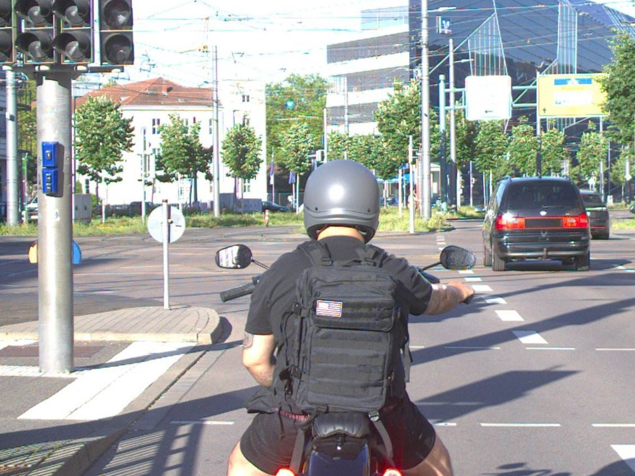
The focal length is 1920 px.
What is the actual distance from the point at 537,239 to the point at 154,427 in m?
21.6

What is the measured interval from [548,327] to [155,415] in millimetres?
8537

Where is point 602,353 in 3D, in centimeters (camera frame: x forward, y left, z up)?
(1781, -266, -106)

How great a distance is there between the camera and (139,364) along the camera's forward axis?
633 inches

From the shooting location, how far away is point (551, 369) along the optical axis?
53.1 feet

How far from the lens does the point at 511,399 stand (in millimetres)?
13665

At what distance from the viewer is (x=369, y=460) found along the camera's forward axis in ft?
19.4

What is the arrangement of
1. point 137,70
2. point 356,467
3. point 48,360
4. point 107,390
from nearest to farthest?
1. point 356,467
2. point 107,390
3. point 137,70
4. point 48,360

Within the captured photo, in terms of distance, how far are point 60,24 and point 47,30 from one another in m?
0.11

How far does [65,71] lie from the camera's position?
1497 cm

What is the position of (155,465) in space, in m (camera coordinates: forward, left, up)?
(10.53, 0.88, -1.23)

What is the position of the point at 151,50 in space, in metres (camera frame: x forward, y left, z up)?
(14.97, 1.29, 1.45)

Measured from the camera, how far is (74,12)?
584 inches

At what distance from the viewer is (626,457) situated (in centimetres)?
1089

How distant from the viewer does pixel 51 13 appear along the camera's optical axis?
1484 centimetres

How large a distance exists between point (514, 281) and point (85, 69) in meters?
15.5

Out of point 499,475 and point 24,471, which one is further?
point 499,475

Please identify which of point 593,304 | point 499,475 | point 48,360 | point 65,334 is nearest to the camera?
point 499,475

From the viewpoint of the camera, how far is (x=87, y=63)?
586 inches

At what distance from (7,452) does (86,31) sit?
5.34 m

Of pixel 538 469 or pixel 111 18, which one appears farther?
pixel 111 18

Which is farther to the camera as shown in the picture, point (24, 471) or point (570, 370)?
point (570, 370)

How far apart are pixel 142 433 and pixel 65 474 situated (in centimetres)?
230
